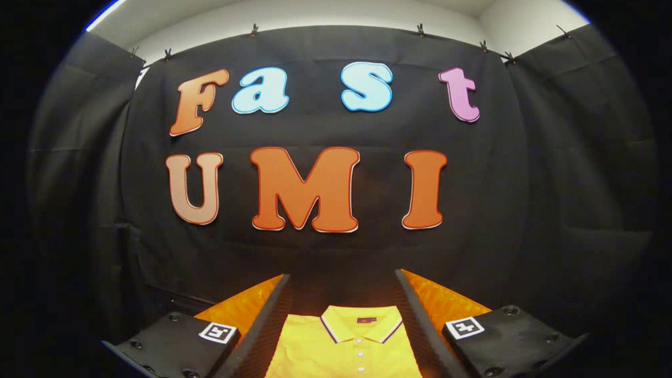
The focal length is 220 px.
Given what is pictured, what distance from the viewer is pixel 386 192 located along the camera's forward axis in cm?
75.2

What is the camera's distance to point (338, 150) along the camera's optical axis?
0.745 meters

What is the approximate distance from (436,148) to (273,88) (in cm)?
70.0

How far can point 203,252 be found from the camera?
2.534 feet

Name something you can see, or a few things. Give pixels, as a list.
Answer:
- yellow polo shirt (343, 360)

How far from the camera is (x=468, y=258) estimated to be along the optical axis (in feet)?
2.498

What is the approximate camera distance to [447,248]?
0.760m

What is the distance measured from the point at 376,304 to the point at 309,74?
1122mm

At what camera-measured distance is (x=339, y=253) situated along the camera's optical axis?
2.489ft

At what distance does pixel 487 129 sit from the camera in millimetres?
746

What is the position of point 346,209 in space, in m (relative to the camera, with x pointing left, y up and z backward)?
(-0.037, -0.083, -0.747)

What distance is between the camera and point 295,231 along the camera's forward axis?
2.476 ft

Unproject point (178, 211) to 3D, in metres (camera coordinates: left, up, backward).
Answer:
(0.698, -0.122, -0.766)

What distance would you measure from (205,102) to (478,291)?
1635 millimetres

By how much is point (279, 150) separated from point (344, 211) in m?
0.337
